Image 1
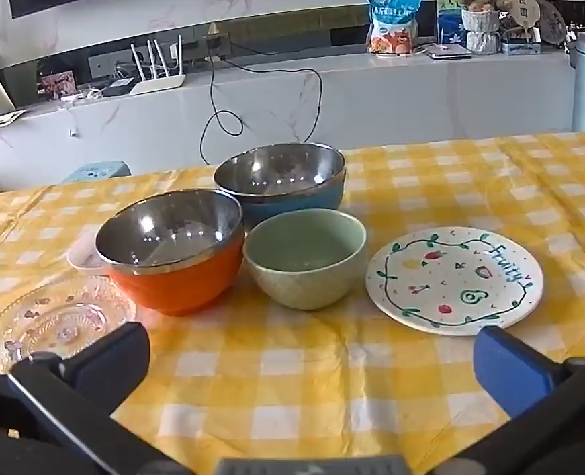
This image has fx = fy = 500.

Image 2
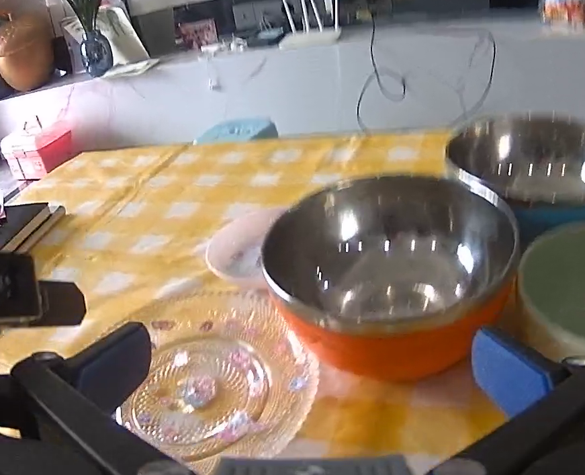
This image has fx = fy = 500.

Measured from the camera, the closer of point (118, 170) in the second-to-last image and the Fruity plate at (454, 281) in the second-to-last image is the Fruity plate at (454, 281) in the second-to-last image.
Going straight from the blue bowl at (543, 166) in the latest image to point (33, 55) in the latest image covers 2.2m.
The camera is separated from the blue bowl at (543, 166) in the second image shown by 0.3m.
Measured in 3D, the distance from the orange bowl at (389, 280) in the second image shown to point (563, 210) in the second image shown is 0.1m.
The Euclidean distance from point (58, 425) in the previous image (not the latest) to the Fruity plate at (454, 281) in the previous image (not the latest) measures 0.4m.
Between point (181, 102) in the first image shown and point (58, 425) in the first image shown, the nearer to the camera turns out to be point (58, 425) in the first image shown.
